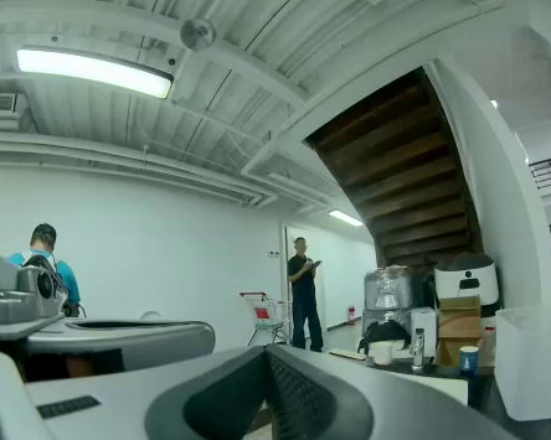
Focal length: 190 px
1. How much deeper does the point at [293, 233] sit in the image than the point at [294, 191], in meters? Answer in JSON.
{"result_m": 0.69}
2. How much deeper does the point at [277, 117] sit in the image than the point at [407, 300], in meters? Answer in JSON.
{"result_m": 0.42}
3. How much deeper does the point at [250, 222] sit in the image than the point at [113, 249], in meters? Answer in JSON.
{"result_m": 1.28}
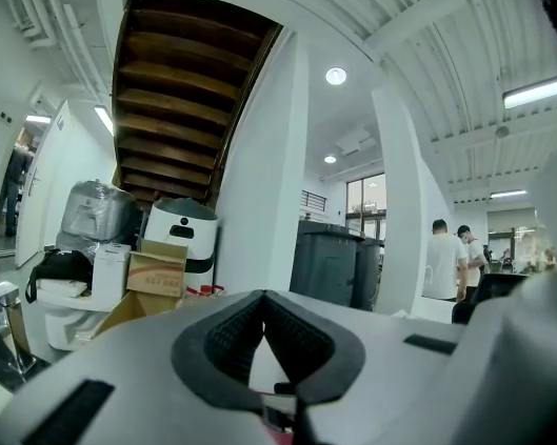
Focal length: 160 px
4. How much deeper does the point at [249, 80] sit in the image than the point at [409, 215], in meters? Answer in JSON.
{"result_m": 0.19}
5. How much deeper does the point at [168, 195] sit in the image than the point at [263, 197], in meters? Answer in JSON.
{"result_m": 1.17}
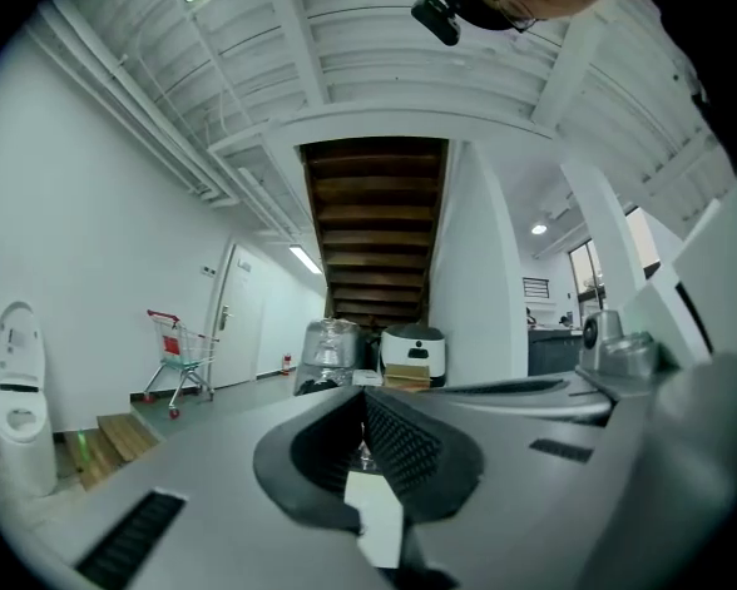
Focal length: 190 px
6. How much deeper does the point at [370, 222] sit in the image than the point at [468, 351], in meters? Answer in JSON.
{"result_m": 0.60}
7. How much deeper does the point at [273, 286] sit in the image than the point at [311, 157], in meters? Answer in JSON.
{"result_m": 1.84}
